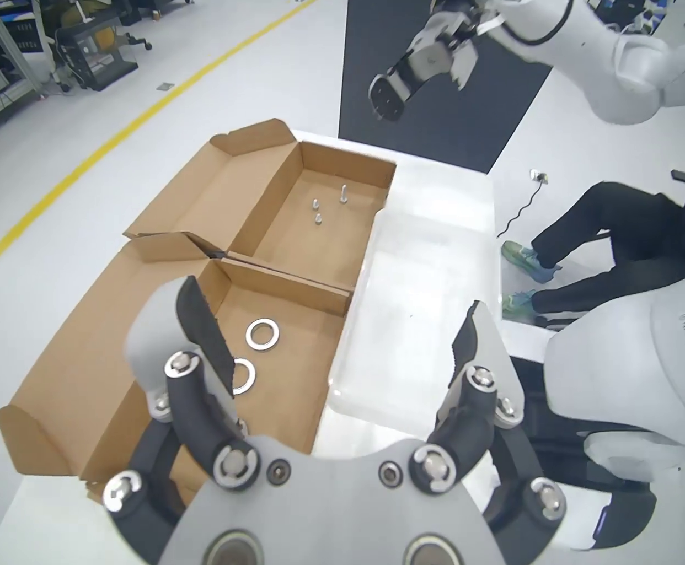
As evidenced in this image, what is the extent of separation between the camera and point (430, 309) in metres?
0.45

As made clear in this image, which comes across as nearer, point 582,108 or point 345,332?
point 345,332

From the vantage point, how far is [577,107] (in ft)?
8.50

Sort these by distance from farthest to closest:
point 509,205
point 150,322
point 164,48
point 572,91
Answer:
point 572,91 → point 164,48 → point 509,205 → point 150,322

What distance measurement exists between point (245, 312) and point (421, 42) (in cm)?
44.6

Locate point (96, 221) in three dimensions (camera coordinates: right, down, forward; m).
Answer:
(-1.330, -0.334, 1.330)

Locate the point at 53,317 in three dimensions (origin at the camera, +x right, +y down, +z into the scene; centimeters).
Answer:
(-129.0, 15.3, 105.6)

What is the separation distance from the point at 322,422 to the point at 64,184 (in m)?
2.11

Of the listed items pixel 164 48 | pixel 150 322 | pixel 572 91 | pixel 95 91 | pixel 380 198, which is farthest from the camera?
pixel 572 91

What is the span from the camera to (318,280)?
0.39 meters

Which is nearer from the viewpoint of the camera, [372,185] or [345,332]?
[345,332]

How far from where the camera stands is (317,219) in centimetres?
52.7

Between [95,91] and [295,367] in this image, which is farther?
[95,91]

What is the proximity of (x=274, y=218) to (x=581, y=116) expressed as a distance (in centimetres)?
352.5

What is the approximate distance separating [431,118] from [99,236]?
1.72 meters

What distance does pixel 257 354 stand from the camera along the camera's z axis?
0.39m

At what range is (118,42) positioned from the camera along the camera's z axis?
215.7cm

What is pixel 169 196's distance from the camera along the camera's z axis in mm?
546

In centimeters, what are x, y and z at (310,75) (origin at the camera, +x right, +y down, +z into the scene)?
(-28.6, -187.0, 234.6)

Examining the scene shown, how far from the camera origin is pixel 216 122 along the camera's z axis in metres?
1.87

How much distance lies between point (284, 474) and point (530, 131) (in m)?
2.99

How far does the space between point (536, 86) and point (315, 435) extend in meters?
1.30

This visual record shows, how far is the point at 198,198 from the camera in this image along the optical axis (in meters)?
0.57
